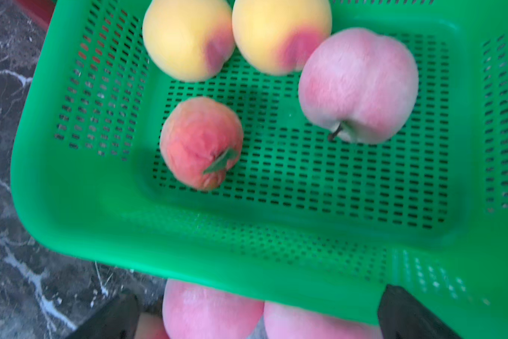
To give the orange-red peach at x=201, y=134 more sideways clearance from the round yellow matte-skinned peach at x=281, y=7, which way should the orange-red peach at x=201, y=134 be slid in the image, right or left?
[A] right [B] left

B

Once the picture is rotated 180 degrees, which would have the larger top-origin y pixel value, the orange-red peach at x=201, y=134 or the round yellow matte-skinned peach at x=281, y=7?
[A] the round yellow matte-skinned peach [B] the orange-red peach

A

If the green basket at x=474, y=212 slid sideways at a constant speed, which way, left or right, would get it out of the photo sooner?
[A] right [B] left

A

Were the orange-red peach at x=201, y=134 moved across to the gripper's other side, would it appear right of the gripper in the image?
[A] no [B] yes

B

